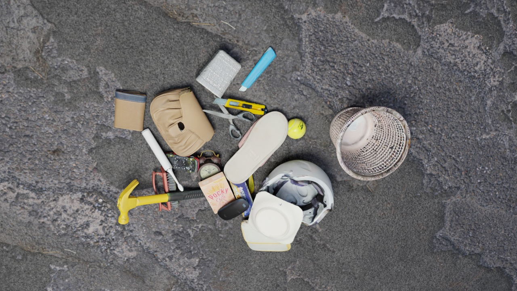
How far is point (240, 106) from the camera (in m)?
1.132
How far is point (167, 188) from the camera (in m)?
1.162
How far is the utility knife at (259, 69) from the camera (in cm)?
114.1
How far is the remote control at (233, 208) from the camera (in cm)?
120.6
